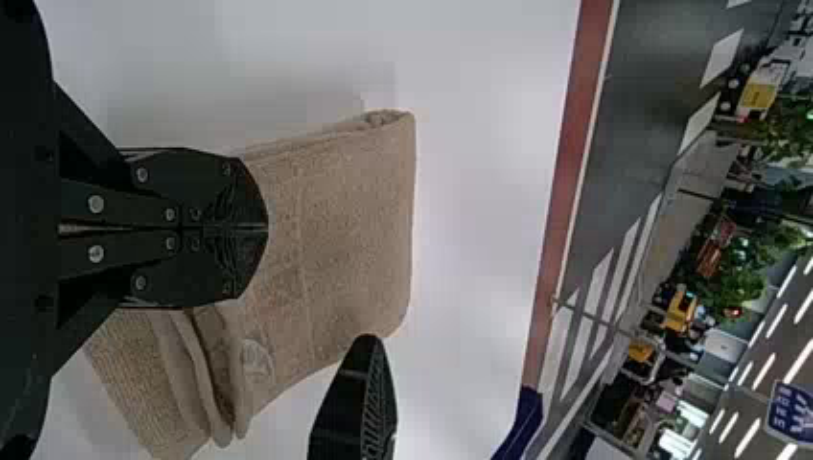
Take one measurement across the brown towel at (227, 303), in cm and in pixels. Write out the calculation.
Actual size ≈ 20.7 cm
Endpoints: (106, 388), (413, 175)
Apparent size = √((413 − 106)² + (388 − 175)²) = 374 px
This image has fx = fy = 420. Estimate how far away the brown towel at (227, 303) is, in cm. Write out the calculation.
Distance = focal length × actual size / apparent size = 420 × 20.7 / 374 = 23.2 cm
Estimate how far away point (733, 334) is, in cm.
863.7
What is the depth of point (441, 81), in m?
0.341
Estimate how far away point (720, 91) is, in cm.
634.6
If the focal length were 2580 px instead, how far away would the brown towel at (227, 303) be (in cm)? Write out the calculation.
Distance = focal length × actual size / apparent size = 2580 × 20.7 / 374 = 142.8 cm
